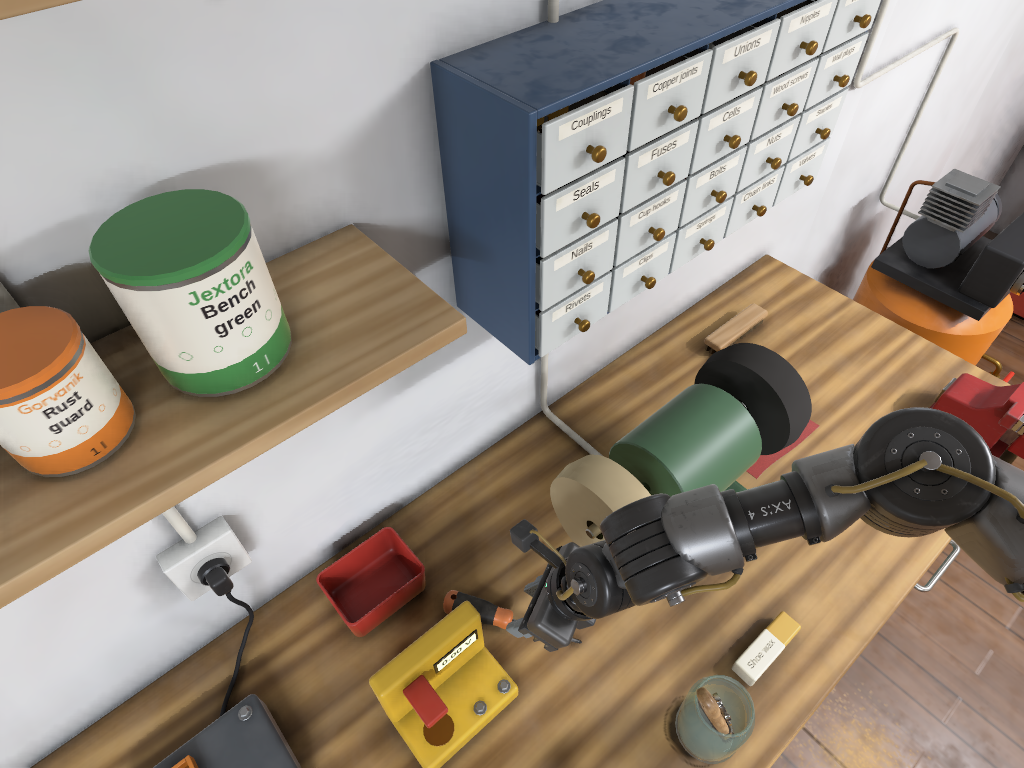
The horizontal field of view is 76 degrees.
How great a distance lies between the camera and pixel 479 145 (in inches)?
25.58

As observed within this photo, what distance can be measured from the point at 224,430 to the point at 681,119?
532 millimetres

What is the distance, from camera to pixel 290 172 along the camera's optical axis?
0.61 meters

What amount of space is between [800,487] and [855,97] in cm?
113.4

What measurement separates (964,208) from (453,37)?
140.3cm

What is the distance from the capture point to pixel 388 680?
30.07 inches

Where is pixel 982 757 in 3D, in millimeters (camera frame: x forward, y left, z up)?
(1576, -1131, -898)

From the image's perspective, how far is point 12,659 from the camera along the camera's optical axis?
0.72 m

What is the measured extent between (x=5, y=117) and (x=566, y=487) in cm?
66.1

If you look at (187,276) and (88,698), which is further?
(88,698)

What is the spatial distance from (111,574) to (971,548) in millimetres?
870

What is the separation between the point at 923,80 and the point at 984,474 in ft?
4.70

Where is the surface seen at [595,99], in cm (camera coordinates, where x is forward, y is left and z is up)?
(66.5, -8.5, 28.8)

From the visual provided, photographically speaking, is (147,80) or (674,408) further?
(674,408)

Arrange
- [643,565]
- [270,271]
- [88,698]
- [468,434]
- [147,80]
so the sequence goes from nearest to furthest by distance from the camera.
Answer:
1. [147,80]
2. [643,565]
3. [270,271]
4. [88,698]
5. [468,434]

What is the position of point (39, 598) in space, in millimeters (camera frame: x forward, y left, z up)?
(702, 506, -230)

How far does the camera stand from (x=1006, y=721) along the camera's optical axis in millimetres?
1627

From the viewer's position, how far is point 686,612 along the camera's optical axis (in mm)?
952

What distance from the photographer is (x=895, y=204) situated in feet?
6.48

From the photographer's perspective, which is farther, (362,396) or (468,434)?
(468,434)

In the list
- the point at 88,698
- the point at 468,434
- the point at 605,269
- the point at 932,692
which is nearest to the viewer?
the point at 605,269

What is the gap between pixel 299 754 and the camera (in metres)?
0.84

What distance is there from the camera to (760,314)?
1.32m
